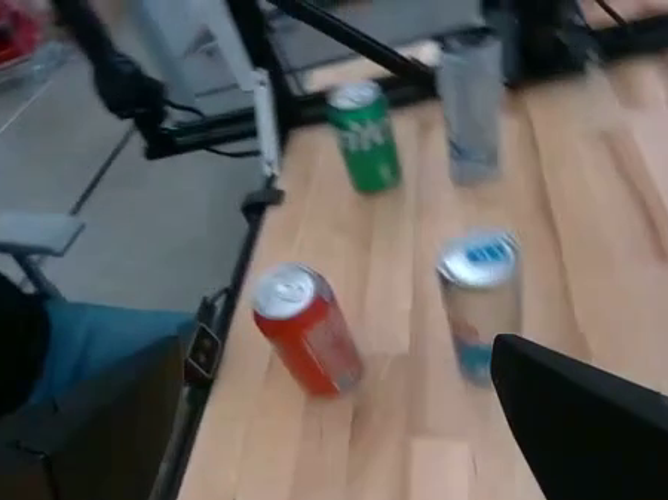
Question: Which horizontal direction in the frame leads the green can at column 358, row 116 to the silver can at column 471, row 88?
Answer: right

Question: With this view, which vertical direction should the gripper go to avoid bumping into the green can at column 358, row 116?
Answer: down

